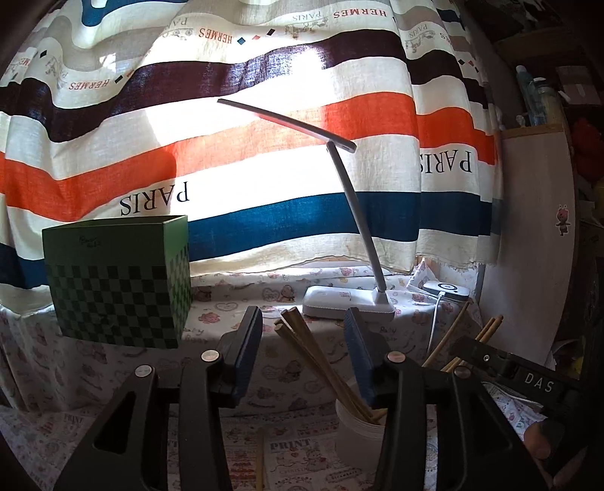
In the actual world, point 415,173 is how far from point 110,279? I need it in inches. Digits only.
Answer: 14.9
Estimate the camera's range to point 328,177. I need it in inches. Digits only.
Answer: 13.5
Looking at this photo, what's the depth of point 380,307? I need it in inches. Digits only.
Answer: 11.8
